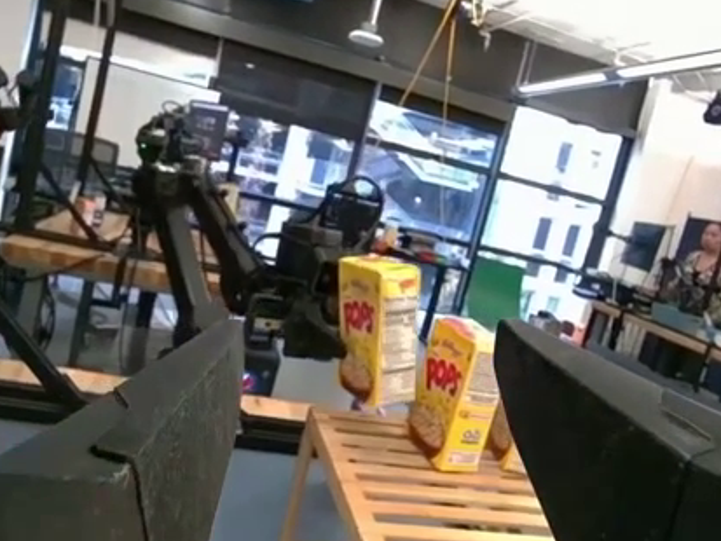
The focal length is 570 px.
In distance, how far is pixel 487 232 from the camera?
4.925m

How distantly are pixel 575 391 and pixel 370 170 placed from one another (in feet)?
15.244

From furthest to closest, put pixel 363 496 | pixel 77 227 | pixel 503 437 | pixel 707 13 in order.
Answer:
pixel 707 13 > pixel 77 227 > pixel 503 437 > pixel 363 496

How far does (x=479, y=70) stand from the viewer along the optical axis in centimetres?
466.4

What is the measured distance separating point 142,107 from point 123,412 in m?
4.451

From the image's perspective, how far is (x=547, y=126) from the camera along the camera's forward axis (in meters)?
4.886

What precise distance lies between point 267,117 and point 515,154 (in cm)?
209.8

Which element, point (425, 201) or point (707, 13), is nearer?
point (707, 13)

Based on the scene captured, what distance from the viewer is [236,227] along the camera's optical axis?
2.461 feet

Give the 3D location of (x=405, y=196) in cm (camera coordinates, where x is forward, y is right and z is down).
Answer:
(474.6, 36.6, -61.8)

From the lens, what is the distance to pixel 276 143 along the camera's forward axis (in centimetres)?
440.9

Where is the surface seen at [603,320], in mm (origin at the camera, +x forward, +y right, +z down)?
(4169, 1722, 352)

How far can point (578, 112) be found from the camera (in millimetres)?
4929

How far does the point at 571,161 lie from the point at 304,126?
2.326m

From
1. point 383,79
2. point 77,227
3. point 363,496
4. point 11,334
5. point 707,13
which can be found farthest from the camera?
point 383,79

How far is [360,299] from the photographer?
498mm

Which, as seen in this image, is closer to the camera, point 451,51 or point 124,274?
point 124,274

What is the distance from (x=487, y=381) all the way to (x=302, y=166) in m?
4.133

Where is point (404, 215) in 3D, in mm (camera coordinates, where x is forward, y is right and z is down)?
(4769, 353, -460)

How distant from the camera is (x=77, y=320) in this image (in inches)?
105.23

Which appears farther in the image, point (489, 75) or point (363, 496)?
point (489, 75)

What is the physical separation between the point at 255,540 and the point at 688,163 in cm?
511.2

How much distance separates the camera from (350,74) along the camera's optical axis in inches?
175.34
